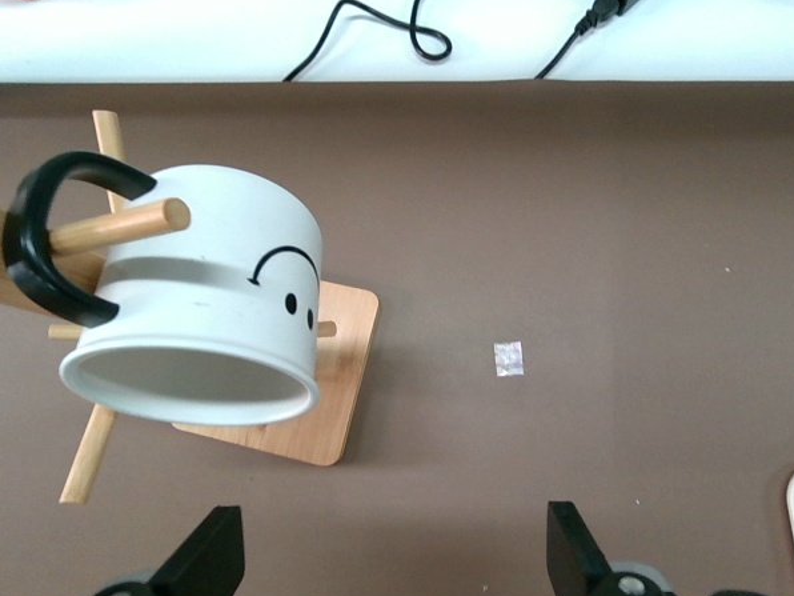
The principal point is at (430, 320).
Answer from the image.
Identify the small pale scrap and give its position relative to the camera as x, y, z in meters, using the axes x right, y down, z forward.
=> (0.070, 0.030, 0.462)
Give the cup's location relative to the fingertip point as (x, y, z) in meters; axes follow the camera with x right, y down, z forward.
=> (-0.069, -0.064, 0.013)
